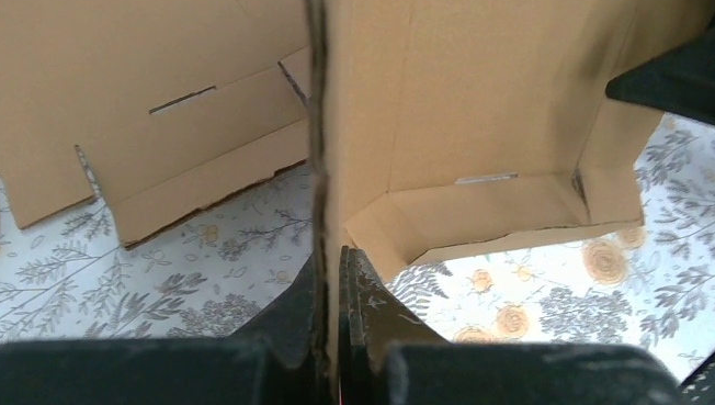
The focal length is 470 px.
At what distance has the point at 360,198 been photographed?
0.374 meters

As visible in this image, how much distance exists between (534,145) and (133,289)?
33.0 centimetres

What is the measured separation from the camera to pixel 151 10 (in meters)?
0.426

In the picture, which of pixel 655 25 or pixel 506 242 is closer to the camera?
pixel 655 25

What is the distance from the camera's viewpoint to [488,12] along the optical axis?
0.279 metres

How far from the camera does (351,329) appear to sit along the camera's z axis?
8.3cm

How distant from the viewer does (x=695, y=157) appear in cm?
46.8

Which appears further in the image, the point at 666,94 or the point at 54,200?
the point at 54,200

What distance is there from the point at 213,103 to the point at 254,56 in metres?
0.062

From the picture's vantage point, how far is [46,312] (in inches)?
12.82

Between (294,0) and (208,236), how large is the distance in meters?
0.248

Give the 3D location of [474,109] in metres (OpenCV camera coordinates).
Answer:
(0.084, -0.067, 0.341)

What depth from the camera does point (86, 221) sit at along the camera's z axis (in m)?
0.352

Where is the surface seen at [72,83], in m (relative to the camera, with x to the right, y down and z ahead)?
(-0.239, -0.100, 0.389)

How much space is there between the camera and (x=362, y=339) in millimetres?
76

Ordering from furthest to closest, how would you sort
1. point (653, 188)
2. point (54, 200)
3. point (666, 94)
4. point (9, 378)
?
point (653, 188) → point (54, 200) → point (666, 94) → point (9, 378)

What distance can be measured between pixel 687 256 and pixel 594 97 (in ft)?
0.611

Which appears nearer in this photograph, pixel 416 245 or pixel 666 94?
pixel 666 94

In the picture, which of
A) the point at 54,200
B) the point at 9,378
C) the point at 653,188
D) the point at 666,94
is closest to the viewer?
the point at 9,378

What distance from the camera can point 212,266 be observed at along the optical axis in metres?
0.355

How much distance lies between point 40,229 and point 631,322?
474mm

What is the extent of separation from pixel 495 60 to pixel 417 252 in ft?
0.508

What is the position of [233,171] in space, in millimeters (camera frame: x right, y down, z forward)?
(-100, -25, 378)
